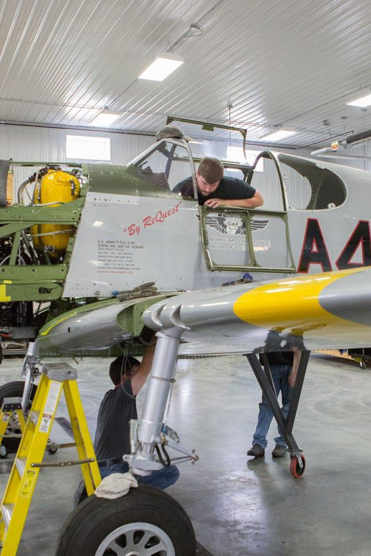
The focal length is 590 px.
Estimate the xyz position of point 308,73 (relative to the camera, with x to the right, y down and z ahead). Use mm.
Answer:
(2551, -4208, 12316)

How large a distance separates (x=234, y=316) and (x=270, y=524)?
1.98m

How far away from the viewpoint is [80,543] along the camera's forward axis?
237cm

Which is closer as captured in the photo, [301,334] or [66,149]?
[301,334]

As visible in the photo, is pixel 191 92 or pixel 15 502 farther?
pixel 191 92

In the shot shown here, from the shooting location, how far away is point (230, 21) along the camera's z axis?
9.92m

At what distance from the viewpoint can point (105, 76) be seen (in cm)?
1237

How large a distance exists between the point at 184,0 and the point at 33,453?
26.1 feet

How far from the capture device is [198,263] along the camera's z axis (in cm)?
434

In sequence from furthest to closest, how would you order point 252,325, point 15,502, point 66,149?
point 66,149, point 15,502, point 252,325

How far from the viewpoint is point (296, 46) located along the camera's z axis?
432 inches

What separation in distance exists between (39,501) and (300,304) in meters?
2.93

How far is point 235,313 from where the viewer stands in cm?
231

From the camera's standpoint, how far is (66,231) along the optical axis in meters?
4.19

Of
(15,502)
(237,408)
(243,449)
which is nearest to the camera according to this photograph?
(15,502)

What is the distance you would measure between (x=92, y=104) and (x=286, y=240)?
35.6 feet

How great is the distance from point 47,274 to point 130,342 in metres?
0.81

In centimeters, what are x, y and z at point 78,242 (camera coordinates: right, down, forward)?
(-75, -24, 417)

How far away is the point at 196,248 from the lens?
4342 millimetres

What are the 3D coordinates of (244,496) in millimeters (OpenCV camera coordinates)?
(433, 1597, 4199)

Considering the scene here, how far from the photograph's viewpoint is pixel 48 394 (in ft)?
10.2

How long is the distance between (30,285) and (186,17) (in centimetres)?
707

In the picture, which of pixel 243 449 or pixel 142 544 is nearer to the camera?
pixel 142 544
